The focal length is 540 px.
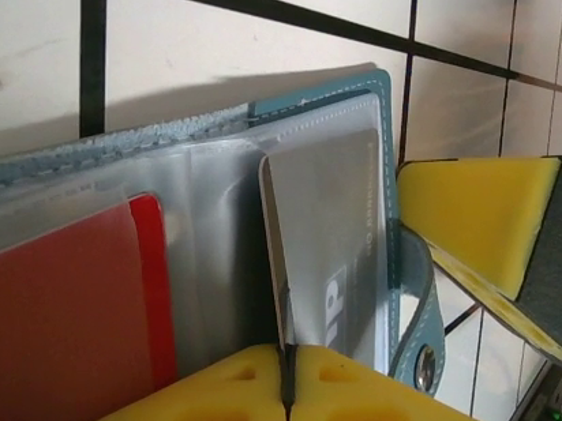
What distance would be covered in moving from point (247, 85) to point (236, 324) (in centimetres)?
4.2

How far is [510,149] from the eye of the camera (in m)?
0.24

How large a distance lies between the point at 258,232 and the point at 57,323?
1.59 inches

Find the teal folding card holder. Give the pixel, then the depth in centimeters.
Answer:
[188, 128], 8.5 centimeters

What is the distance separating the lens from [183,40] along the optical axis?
8.3 centimetres

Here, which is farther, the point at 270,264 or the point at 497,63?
the point at 497,63

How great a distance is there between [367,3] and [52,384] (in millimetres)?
104

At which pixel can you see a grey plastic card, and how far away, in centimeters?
(328, 243), 11.2 centimeters

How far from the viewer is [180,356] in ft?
0.28

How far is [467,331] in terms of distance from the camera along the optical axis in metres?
0.23

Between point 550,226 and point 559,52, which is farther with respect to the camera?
point 559,52

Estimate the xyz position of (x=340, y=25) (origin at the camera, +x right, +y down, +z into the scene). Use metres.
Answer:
(0.013, -0.041, 0.117)

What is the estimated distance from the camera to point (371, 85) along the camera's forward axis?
0.13m

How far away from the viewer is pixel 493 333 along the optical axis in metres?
0.27

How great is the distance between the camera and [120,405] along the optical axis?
0.07m

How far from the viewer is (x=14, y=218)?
0.198ft

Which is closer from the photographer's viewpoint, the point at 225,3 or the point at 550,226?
the point at 225,3

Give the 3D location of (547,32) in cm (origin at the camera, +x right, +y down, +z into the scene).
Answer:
(13.8, -9.2, 27.1)
